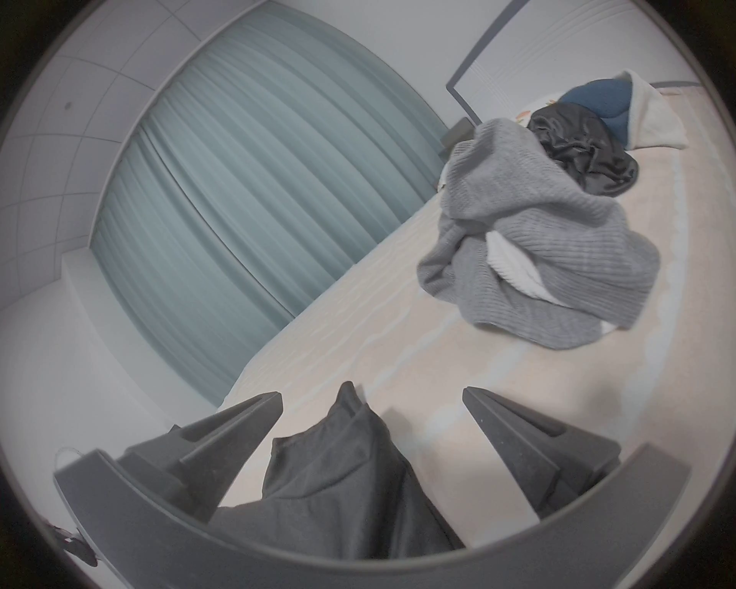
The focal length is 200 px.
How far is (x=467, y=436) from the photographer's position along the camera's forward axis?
0.088 m

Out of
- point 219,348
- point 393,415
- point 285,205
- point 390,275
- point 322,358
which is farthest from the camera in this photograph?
point 219,348

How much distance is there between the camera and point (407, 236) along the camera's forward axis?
616 millimetres

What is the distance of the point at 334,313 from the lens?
0.500m

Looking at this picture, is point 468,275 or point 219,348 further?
point 219,348

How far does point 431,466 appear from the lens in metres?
0.087

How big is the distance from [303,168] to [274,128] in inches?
14.51

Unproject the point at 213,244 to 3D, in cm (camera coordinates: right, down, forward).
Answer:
(-111.3, -36.8, 118.3)

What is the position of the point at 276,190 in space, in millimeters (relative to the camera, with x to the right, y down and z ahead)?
(-586, -668, 1114)

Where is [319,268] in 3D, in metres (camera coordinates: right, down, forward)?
(-0.317, -0.175, 1.284)

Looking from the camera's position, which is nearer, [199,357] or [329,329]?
[329,329]

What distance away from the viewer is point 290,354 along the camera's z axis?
50.2 cm

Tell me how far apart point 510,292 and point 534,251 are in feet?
0.119

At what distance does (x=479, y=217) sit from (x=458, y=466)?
0.559 ft

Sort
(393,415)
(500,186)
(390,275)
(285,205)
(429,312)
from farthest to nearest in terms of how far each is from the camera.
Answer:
(285,205), (390,275), (429,312), (393,415), (500,186)

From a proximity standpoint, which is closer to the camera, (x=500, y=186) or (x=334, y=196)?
(x=500, y=186)

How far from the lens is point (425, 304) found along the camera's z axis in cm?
22.8

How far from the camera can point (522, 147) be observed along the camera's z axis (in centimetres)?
9.9

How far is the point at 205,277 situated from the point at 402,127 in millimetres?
1788

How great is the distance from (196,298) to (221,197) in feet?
2.704

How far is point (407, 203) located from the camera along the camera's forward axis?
118.8cm

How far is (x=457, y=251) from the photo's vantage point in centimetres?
19.5

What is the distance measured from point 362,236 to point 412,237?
74.0 cm
